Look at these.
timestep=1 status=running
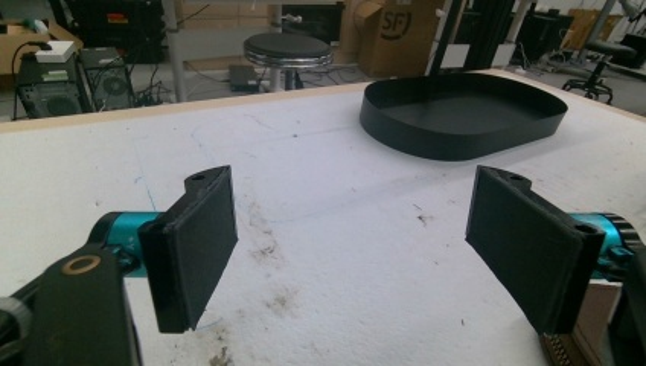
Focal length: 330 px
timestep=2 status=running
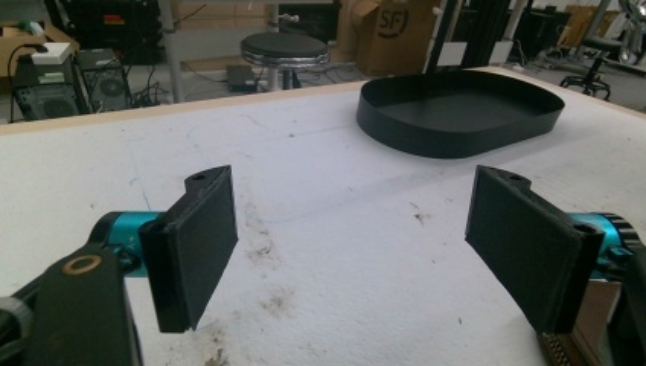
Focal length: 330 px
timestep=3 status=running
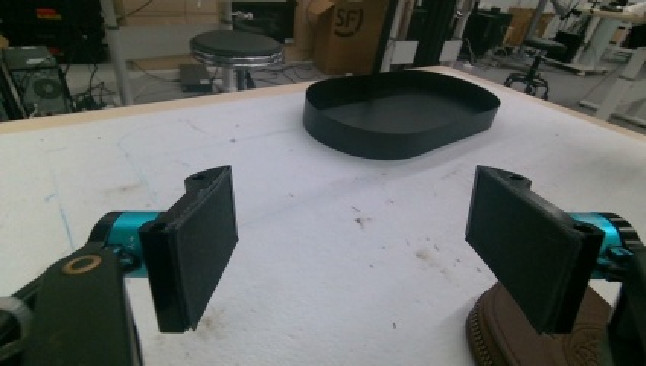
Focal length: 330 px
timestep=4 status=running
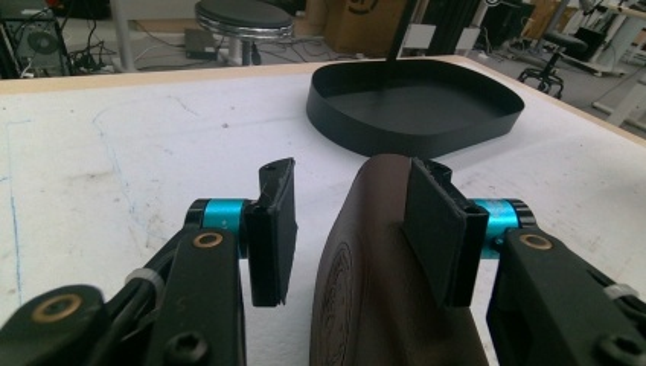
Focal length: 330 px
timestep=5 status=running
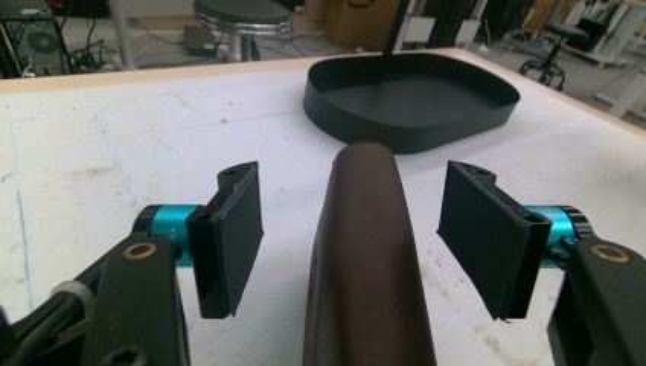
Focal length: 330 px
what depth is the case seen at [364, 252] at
9.3 centimeters
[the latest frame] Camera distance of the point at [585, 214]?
28.2 centimeters
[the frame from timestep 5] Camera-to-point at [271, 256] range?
19.0 centimeters
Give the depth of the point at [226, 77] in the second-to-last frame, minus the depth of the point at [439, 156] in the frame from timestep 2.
5.1 centimeters
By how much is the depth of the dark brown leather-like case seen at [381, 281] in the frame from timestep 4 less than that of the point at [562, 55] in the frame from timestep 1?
347.3 centimeters
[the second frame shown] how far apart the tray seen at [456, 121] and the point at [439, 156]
11.5 centimeters
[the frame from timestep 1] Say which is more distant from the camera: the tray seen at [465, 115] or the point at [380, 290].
The tray seen at [465, 115]
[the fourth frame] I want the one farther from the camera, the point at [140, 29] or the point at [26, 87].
The point at [140, 29]
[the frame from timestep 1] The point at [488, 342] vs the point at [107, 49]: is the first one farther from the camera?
Nope
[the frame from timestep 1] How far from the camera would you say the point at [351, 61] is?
277.1 centimeters
